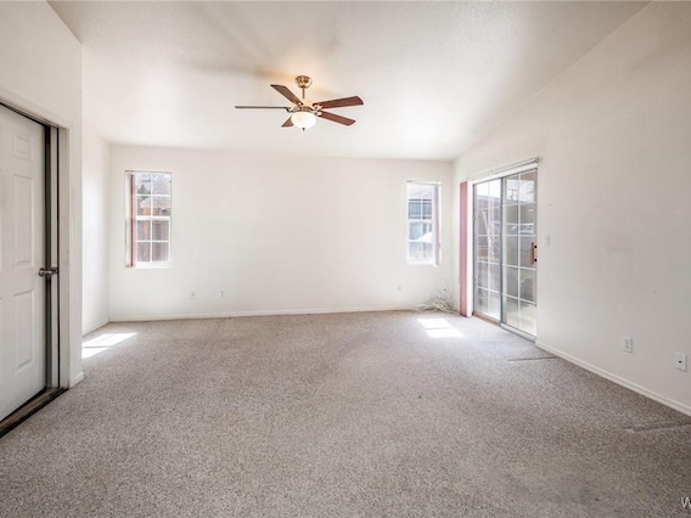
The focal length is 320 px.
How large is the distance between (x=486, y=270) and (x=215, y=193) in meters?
4.25

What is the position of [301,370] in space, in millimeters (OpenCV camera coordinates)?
(-399, 1019, 2983)

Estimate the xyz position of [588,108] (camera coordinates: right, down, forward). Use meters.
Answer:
(2.21, -1.36, 2.84)

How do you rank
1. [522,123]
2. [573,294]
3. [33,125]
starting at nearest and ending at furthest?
[33,125] < [573,294] < [522,123]

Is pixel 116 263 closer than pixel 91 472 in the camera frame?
No

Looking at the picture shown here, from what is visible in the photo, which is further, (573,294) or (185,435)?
(573,294)

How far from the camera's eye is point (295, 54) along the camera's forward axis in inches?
106

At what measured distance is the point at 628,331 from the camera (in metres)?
2.52

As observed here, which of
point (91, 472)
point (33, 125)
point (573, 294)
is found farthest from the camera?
point (573, 294)

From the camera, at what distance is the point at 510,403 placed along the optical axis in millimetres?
2291

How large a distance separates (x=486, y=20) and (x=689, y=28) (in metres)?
1.31

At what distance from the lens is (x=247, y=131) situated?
4.27 meters

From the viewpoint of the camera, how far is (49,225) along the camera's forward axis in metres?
2.54

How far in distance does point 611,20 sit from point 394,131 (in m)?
2.34

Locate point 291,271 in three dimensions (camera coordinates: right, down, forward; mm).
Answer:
(-857, 208, 5245)

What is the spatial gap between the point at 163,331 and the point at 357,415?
3237 mm

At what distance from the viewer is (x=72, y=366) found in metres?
2.65

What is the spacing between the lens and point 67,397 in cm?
250

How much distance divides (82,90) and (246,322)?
3102 millimetres

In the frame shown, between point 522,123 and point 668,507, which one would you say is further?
point 522,123

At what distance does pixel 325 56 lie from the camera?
2.74m

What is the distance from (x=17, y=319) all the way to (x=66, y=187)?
0.99m

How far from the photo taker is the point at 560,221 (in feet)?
10.5
